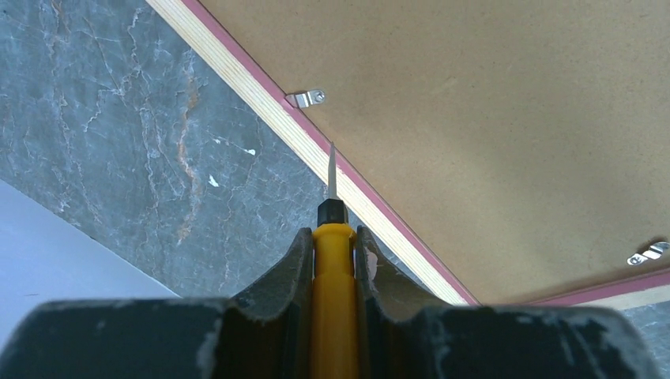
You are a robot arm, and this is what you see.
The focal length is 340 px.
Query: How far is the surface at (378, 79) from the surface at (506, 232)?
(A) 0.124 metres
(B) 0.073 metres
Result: A
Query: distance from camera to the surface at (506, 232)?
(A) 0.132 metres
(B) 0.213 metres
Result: B
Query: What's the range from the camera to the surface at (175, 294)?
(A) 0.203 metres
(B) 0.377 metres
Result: B
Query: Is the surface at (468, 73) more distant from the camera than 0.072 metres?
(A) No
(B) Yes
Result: B
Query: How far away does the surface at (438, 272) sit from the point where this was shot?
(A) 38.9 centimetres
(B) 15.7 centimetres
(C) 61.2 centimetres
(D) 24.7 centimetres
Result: D
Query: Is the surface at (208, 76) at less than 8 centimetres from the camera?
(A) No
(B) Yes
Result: A
